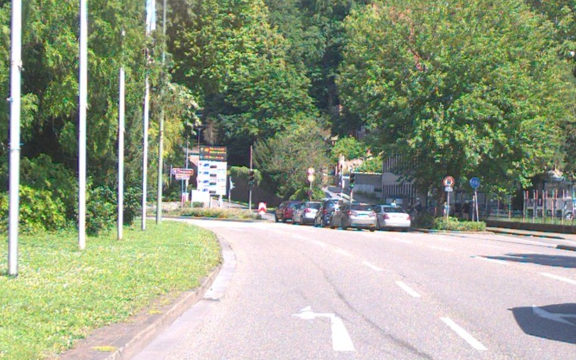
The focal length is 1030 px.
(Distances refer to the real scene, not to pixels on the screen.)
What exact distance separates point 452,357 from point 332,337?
6.00 feet

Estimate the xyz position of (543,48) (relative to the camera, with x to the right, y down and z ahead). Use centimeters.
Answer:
(1564, -767, 6255)

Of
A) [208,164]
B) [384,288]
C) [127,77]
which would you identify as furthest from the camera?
[208,164]

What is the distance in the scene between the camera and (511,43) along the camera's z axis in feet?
207

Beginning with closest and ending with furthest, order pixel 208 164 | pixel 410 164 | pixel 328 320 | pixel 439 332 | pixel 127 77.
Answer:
pixel 439 332
pixel 328 320
pixel 127 77
pixel 410 164
pixel 208 164

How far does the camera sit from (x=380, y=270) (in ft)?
73.1

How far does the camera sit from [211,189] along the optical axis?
77.3m

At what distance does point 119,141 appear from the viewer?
33866mm

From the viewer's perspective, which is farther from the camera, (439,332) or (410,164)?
(410,164)

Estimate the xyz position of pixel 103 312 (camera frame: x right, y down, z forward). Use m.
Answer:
(-2.13, 1.47, 12.15)

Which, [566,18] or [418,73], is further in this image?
[566,18]

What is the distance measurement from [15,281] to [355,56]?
168ft

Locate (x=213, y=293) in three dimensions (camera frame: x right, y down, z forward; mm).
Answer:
(-1250, 1812, 17478)

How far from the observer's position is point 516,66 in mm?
59324

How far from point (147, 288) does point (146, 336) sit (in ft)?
13.7

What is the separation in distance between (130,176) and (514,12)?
37045 millimetres

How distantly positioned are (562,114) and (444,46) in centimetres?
974

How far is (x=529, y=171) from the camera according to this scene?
2379 inches

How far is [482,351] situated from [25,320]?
15.8ft

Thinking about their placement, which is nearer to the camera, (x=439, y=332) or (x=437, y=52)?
(x=439, y=332)

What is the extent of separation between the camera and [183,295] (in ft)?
49.3

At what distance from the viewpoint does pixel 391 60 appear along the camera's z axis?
6416 cm

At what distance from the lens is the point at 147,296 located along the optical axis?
46.4 feet
